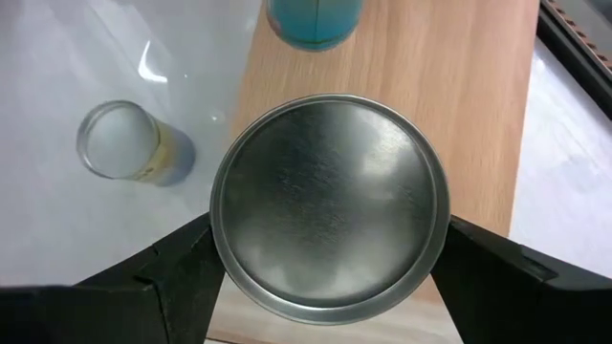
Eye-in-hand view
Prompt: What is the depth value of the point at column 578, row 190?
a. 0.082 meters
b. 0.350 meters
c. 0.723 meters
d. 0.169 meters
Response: b

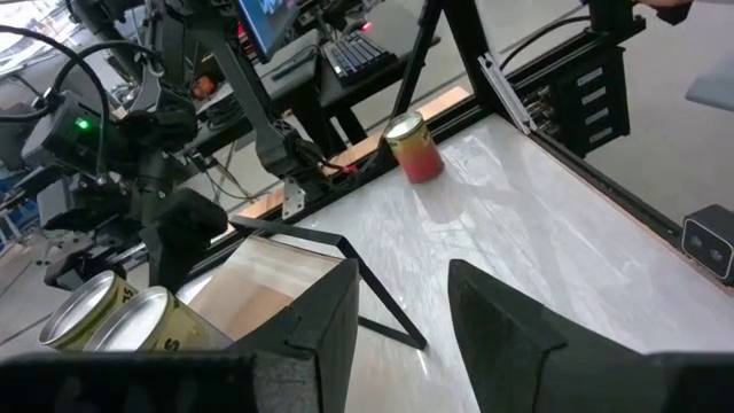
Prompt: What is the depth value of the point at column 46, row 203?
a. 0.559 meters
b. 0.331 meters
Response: b

